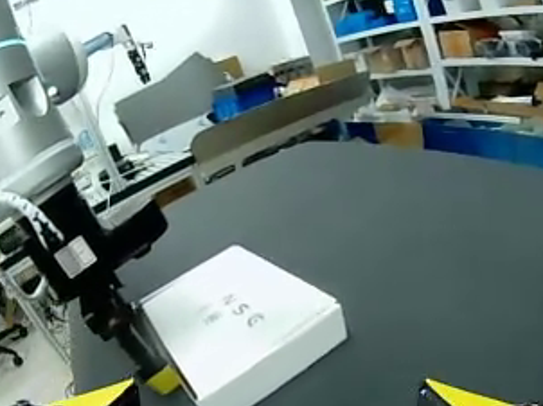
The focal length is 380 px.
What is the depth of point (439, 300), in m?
0.324
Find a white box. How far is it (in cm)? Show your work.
Location: (240, 327)
Opposite edges: (176, 366), (307, 284)
Size in pixels = √((307 - 176)² + (366 - 284)²) = 155 px
Real size ≈ 13.6 cm
Depth = focal length × real size / size in pixels = 380 × 13.6 / 155 = 33.3 cm
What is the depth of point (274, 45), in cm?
351.4
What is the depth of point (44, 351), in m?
2.006
